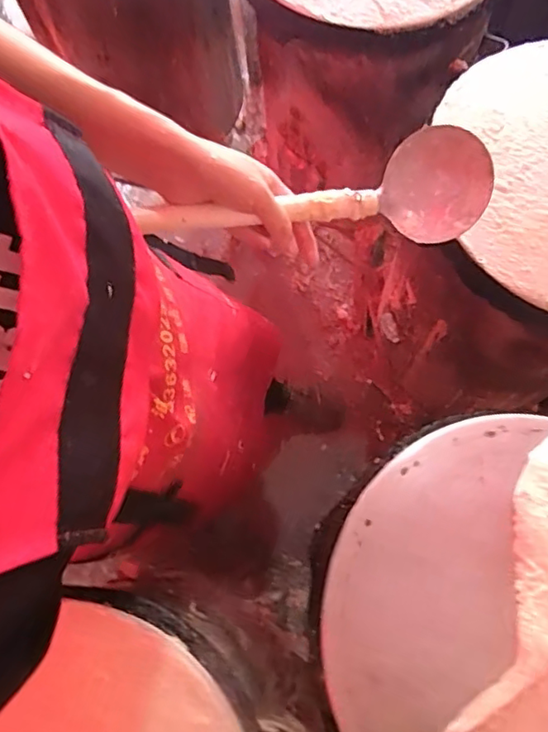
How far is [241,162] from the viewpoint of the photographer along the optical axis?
429 millimetres

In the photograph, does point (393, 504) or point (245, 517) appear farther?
point (245, 517)

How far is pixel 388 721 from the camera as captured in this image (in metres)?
0.466

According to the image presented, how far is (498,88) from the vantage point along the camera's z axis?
666 mm

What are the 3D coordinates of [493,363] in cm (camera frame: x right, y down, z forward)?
(30.4, -0.5, 76.3)

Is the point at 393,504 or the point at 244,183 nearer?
the point at 244,183

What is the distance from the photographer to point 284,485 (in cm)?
138.6

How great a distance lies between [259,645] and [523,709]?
0.564 m

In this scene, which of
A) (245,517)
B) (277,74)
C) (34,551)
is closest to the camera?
(34,551)

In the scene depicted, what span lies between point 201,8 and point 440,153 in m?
0.732

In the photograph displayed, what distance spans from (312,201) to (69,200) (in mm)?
223

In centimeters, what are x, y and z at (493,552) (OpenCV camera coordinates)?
(19.9, 16.6, 50.1)

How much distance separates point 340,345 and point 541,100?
891 mm

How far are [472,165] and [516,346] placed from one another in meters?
0.306

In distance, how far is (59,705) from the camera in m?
0.496

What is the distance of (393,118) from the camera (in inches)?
34.95

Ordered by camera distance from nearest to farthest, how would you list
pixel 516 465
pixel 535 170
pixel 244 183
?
pixel 244 183 → pixel 516 465 → pixel 535 170

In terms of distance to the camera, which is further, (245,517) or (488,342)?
(245,517)

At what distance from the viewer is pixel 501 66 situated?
68.3 cm

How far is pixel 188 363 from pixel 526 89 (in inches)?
20.76

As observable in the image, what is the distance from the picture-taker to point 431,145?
0.470m

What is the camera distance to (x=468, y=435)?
0.547 metres

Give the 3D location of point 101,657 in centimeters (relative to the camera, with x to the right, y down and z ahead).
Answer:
(-14.0, 24.1, 50.3)
